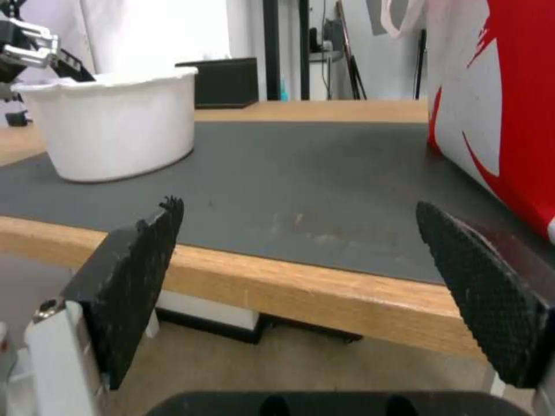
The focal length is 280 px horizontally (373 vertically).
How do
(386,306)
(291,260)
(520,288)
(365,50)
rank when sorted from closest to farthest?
1. (520,288)
2. (386,306)
3. (291,260)
4. (365,50)

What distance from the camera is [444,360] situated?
1.07 m

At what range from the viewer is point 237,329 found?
3.964 feet

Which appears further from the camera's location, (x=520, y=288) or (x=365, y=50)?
(x=365, y=50)

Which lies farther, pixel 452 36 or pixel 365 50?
pixel 365 50

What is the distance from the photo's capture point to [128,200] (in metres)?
0.33

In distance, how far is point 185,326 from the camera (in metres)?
1.29

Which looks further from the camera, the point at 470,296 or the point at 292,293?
the point at 292,293

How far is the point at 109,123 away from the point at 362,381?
3.403 ft

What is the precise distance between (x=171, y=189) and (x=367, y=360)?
1.02 metres

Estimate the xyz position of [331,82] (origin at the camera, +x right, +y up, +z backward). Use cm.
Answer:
(37.5, 65.3, -196.5)

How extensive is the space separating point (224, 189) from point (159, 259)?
0.23 metres

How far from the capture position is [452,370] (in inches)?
41.23

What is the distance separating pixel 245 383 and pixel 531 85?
42.89 inches

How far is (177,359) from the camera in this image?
1.18m

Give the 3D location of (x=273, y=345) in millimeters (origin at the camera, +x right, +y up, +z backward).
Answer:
(-20, -440, -1184)

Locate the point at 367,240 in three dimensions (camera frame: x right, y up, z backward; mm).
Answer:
(75, -21, -234)

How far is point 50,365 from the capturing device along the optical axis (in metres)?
0.06

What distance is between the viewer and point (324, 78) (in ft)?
6.11

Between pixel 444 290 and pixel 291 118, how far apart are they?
48.6cm

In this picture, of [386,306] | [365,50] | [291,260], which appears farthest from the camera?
[365,50]

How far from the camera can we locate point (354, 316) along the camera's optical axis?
0.20m

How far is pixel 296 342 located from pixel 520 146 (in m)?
1.10
